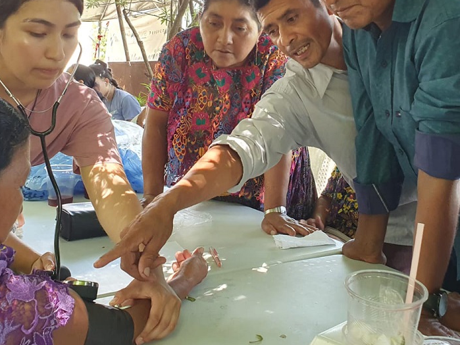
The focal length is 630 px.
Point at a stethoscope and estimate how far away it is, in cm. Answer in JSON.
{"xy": [77, 286], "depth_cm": 95.3}
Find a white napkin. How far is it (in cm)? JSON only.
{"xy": [303, 239], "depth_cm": 140.7}
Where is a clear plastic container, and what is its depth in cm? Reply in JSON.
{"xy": [382, 305], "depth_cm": 75.3}
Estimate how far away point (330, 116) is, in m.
1.487
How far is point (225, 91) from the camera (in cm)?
182.9
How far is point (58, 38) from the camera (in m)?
1.225
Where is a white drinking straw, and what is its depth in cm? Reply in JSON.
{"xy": [414, 261], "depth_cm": 79.1}
